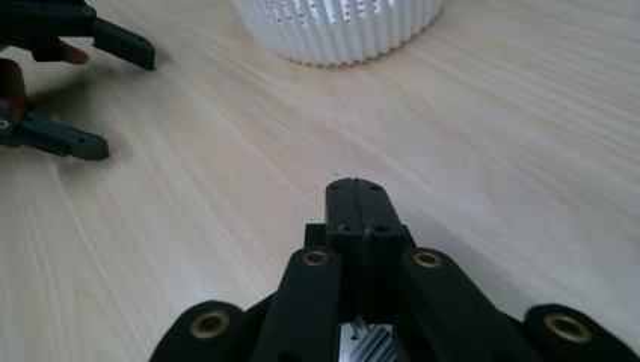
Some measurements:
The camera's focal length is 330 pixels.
Q1. Estimate depth: the basket at 340,26. Measure in mm. A rough figure will do. Write numbers in words.
A1. One hundred seventy-four millimetres.

Q2. Guess how far the spot at pixel 495,26 is from the lens. Measure in mm. A rough figure will do. Write numbers in words.
A2. One hundred eighty-six millimetres.

Q3. What's the length of the vector from the spot at pixel 166,239 to the basket at 340,26, in mm? A rough figure will do. Write numbers in words.
A3. One hundred forty-five millimetres.

Q4. Estimate how far the spot at pixel 100,122 lies from the spot at pixel 604,214 in the physical scene. Measure in mm. A rough figure will do. Write numbers in words.
A4. Two hundred ninety-seven millimetres.

Q5. depth of the spot at pixel 100,122 relative to the spot at pixel 166,239, how much more
Measure in mm. A rough figure will do. Write numbers in words.
A5. Sixty-five millimetres.

Q6. Compute the depth of the spot at pixel 618,284 in camera coordinates. Measure in mm. A rough figure will do. Write numbers in words.
A6. One hundred fifteen millimetres.

